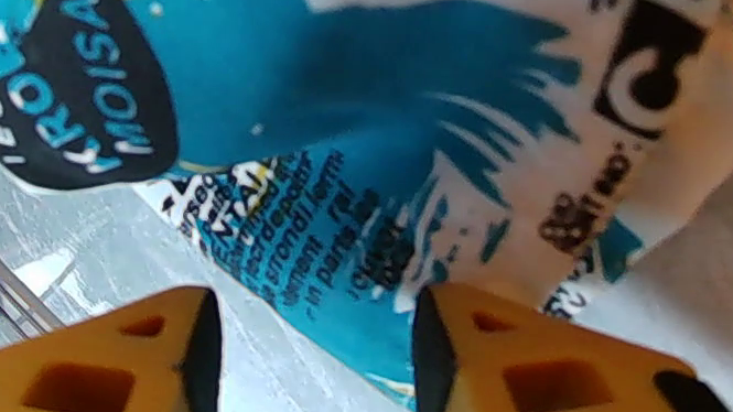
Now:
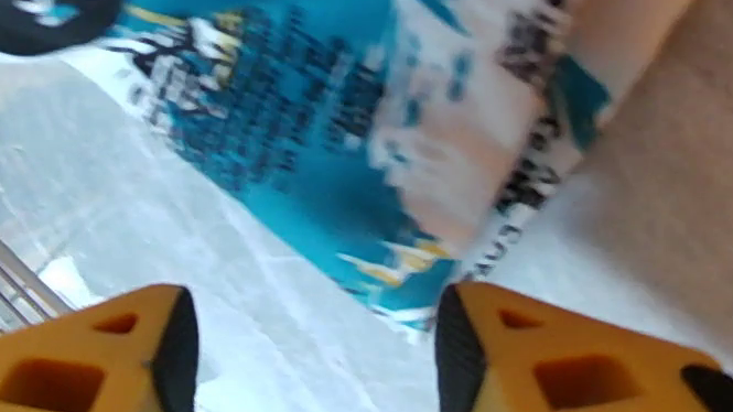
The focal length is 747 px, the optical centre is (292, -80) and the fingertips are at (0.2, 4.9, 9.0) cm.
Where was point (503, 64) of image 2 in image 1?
[543, 235]
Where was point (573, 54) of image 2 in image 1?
[613, 218]
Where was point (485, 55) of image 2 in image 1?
[524, 226]
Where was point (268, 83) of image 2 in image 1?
[298, 220]
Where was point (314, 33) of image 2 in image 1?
[349, 182]
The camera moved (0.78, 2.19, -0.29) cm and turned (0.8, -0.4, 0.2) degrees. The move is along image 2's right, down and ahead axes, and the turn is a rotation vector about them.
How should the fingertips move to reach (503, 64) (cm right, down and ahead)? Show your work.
Same point in image 1: (543, 235)
Lens distortion: too large to triangulate
Depth ≈ 8.1 cm
Right of the camera = (x - centre x) * depth / focal length = (503 - 292) * 8.1 / 747 = 2.3 cm
Down from the camera = (y - centre y) * depth / focal length = (64 - (-80)) * 8.1 / 747 = 1.6 cm
Offset = (right, down, depth) - fingertips = (2.3, 1.6, 8.1) - (0.2, 4.9, 9.0) = (2.1, -3.3, -0.9) cm
Would the fingertips close on that exact spot? no
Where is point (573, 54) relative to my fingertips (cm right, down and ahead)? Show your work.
Same point in image 1: (613, 218)
Lens distortion: too large to triangulate
Depth ≈ 8.6 cm
Right of the camera ≈ 3.5 cm
Down from the camera ≈ 1.7 cm
Offset = (right, down, depth) - fingertips = (3.5, 1.7, 8.6) - (0.2, 4.9, 9.0) = (3.3, -3.2, -0.4) cm
Would the fingertips close on that exact spot? no
